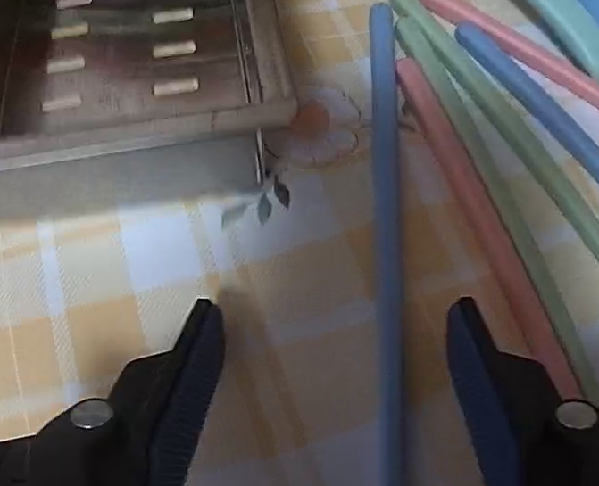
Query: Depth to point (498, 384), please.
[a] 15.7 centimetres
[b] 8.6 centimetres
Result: [b]
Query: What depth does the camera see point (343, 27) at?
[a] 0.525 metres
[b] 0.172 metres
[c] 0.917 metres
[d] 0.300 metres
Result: [b]
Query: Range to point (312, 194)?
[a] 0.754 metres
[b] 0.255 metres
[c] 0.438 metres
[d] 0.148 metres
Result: [d]
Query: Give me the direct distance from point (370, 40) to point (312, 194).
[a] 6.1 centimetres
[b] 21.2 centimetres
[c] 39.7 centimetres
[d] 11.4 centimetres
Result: [a]
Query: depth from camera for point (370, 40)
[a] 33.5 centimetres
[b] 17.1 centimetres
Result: [b]
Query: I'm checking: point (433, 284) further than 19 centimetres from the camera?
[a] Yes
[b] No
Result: [b]
